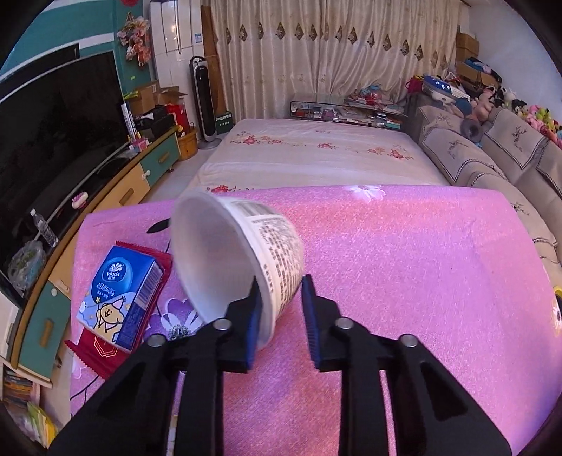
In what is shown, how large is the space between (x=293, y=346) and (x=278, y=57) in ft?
8.580

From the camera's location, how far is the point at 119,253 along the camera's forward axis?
0.456 ft

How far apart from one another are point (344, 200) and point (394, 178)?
4.167 ft

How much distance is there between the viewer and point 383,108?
1.846 meters

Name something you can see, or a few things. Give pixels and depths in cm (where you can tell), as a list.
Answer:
- tipped paper cup (242,260)
- dark green box (224,122): 211.9 cm
- blue tissue pack (121,298): 11.1 cm

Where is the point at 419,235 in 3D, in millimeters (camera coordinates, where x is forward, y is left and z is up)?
(173, -133, -5)

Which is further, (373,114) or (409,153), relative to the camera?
(373,114)

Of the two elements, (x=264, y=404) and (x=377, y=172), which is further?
(x=377, y=172)

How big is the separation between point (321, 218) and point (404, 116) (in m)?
2.404

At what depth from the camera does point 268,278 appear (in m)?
0.085

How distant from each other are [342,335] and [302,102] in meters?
2.488

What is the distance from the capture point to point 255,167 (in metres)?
1.302

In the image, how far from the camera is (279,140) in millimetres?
1602

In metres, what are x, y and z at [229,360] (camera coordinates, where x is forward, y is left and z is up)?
(0.062, 0.017, -0.043)

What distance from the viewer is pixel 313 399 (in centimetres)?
9.7

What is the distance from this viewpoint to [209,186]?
1.174 metres

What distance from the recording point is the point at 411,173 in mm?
1269

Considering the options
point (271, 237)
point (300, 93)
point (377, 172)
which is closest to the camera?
point (271, 237)
